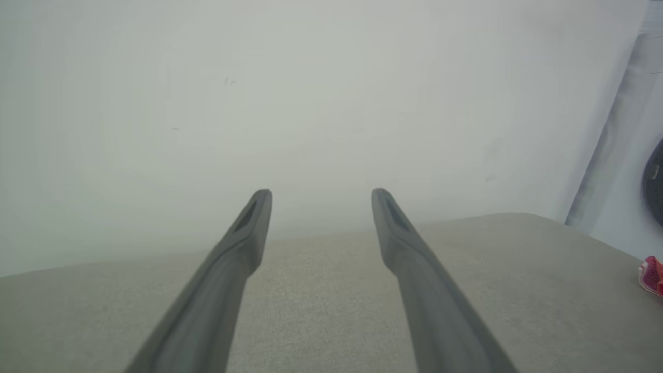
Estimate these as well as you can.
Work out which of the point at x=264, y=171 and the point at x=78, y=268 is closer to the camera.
point at x=78, y=268

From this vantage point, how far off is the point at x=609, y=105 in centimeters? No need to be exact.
86

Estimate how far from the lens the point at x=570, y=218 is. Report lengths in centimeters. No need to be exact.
101

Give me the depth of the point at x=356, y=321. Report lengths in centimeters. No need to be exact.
28

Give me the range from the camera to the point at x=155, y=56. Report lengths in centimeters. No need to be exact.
44

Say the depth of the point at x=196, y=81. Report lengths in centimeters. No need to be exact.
47

